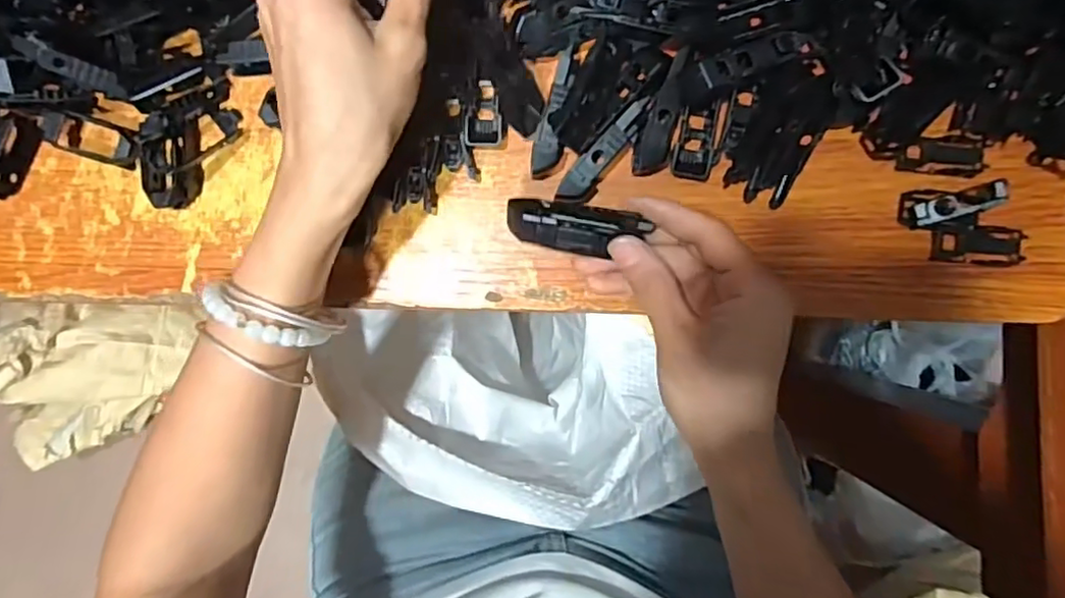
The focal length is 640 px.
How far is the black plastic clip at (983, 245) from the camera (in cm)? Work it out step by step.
Edges: (930, 242), (1023, 246)
Physical size ≈ 4.5 cm
Apparent size = √((1023 - 930)² + (246 - 242)²) = 93 px
Distance = focal length · physical size / apparent size = 640 · 4.5 / 93 = 31.0 cm
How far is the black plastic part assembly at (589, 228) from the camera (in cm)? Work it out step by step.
Edges: (506, 210), (650, 234)
Physical size ≈ 6.9 cm
Apparent size = √((650 - 506)² + (234 - 210)²) = 146 px
Distance = focal length · physical size / apparent size = 640 · 6.9 / 146 = 30.2 cm
